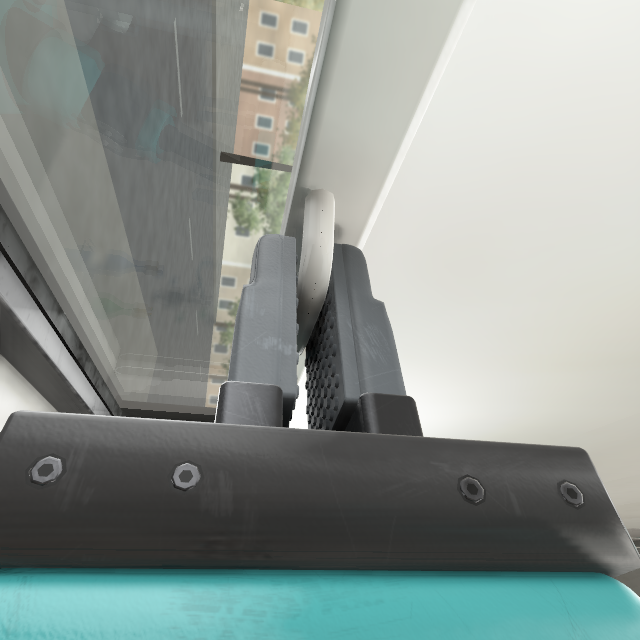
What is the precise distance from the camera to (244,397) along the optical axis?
0.076 metres

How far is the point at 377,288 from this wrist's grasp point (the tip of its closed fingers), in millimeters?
42

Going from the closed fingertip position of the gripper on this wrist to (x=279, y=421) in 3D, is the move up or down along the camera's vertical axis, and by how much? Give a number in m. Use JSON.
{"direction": "down", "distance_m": 0.027}

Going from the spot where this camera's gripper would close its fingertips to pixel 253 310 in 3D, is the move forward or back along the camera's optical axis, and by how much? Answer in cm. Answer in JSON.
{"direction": "back", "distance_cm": 3.8}

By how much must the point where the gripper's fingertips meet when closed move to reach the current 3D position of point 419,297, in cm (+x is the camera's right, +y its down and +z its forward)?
(4.5, 0.1, 3.7)

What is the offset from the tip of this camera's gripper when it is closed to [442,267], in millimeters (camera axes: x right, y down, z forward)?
(49, -9, 20)

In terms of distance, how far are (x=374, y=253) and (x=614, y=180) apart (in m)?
0.070

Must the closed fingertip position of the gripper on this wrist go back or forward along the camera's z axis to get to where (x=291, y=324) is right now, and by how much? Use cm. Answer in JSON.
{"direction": "back", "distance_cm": 3.7}

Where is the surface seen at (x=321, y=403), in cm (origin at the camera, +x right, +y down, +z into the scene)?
(0.0, 2.0, 10.2)

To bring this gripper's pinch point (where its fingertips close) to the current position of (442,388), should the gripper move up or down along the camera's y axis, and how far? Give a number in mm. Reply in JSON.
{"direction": "down", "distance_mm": 49}

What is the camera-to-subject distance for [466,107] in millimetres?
99

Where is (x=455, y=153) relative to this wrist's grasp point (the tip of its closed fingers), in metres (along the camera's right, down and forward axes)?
(0.041, -0.033, -0.021)

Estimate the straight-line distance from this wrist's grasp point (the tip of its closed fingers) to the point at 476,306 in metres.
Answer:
0.081

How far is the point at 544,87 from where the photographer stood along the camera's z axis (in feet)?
0.311

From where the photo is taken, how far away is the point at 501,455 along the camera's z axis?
2.85 inches

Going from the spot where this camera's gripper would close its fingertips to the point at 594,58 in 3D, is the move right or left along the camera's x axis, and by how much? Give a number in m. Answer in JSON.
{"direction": "right", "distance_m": 0.063}

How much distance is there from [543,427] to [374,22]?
310mm

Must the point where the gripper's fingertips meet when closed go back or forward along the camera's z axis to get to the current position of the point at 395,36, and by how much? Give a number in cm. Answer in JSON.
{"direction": "back", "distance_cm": 5.2}

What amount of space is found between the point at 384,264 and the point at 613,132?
7.2 cm

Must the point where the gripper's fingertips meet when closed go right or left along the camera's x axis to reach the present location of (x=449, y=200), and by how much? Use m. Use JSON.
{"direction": "right", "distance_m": 0.043}
